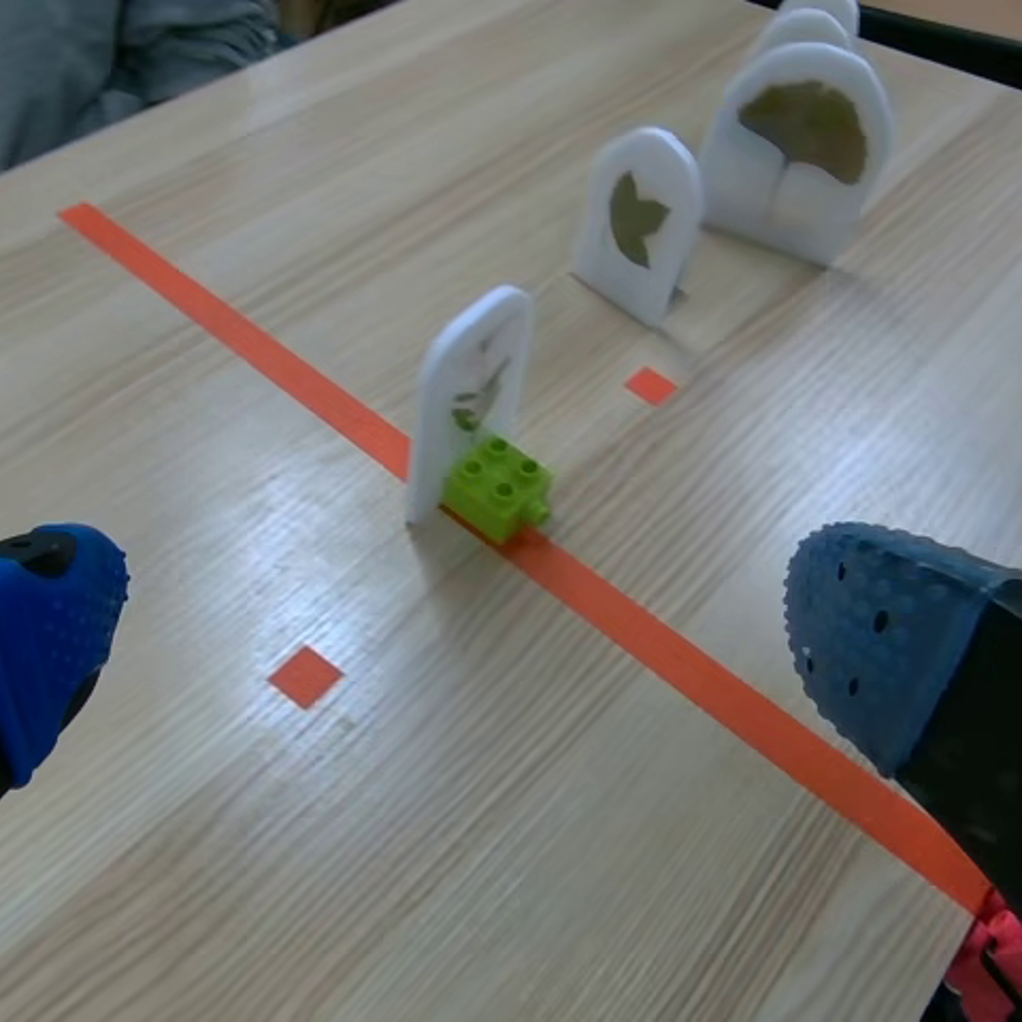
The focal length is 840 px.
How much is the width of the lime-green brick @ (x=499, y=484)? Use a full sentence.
A grasp on the lime-green brick @ (x=499, y=484) requires a jaw opening of about 4 cm.

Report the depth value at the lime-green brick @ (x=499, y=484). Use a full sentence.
From the lens, the lime-green brick @ (x=499, y=484) is about 33 cm away.

